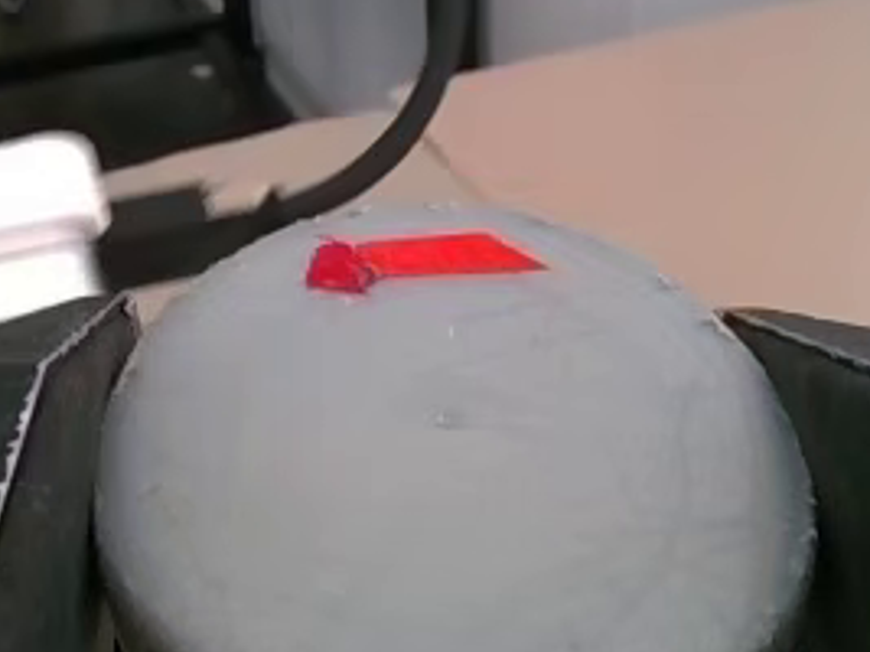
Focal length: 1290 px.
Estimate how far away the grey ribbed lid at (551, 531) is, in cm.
8.2
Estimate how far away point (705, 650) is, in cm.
7.3
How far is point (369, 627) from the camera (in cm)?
7.4
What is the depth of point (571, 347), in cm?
9.1
